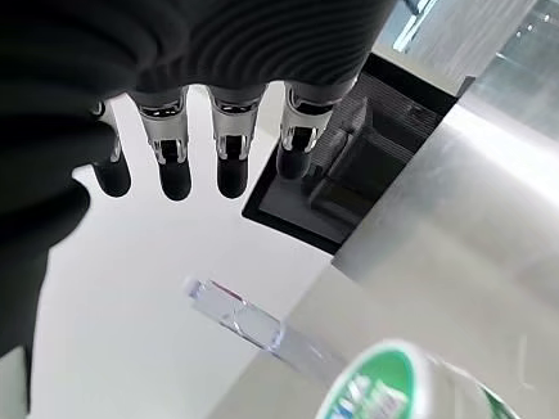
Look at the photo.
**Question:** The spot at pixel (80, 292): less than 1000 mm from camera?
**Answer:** yes

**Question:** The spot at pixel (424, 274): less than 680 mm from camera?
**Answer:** yes

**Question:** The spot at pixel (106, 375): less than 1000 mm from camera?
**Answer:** yes

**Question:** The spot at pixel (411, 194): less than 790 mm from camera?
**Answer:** yes

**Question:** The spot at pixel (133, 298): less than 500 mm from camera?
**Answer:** no

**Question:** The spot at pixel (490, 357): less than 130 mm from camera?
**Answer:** no

